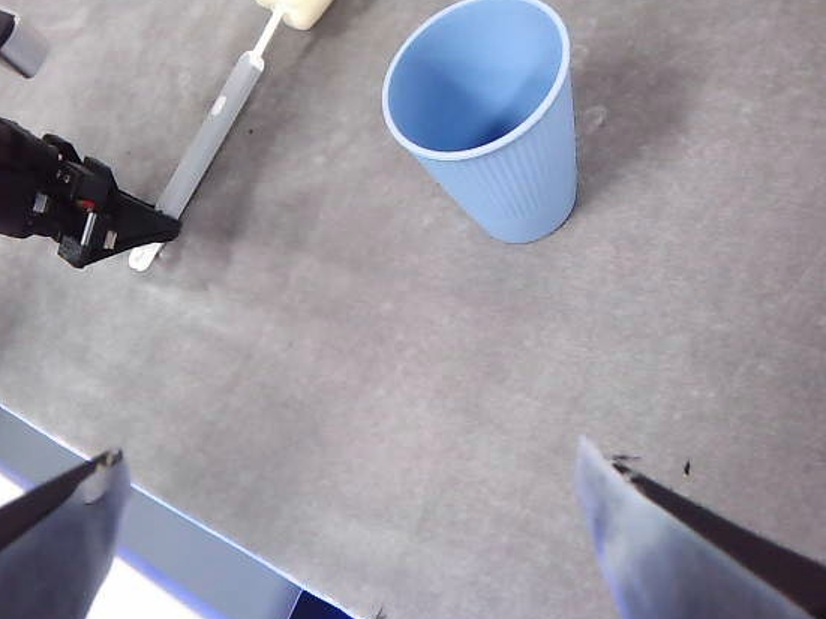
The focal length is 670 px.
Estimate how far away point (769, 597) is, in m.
0.082
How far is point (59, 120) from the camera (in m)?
0.601
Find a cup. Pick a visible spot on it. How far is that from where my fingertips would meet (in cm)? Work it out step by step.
Where the fingertips would meet: at (357, 466), depth ~ 13.4 cm
Cup: at (477, 92), depth ~ 34.9 cm
Forward = object depth - fingertip depth = 34.9 - 13.4 = 21.5 cm
Right of the fingertips ~ 6.2 cm
Down from the fingertips ~ -15.2 cm
Straight-line distance = sqrt(forward**2 + right**2 + down**2) = sqrt(21.5**2 + 6.2**2 + (-15.2)**2) = 27.1 cm
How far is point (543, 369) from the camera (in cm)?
34.6
